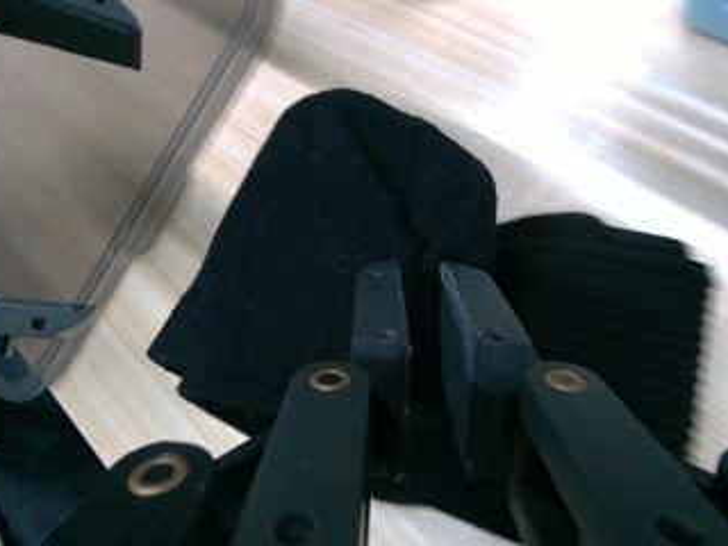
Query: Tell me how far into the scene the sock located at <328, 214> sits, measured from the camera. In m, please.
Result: The depth is 0.111m.
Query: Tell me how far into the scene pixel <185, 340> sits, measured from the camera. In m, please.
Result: The depth is 0.117m.
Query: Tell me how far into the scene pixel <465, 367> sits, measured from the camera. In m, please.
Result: The depth is 0.077m.
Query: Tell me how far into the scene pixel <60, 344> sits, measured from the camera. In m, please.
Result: The depth is 0.226m.
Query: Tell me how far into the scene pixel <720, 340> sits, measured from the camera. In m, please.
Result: The depth is 0.130m.
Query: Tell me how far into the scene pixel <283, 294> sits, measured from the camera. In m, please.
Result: The depth is 0.112m.
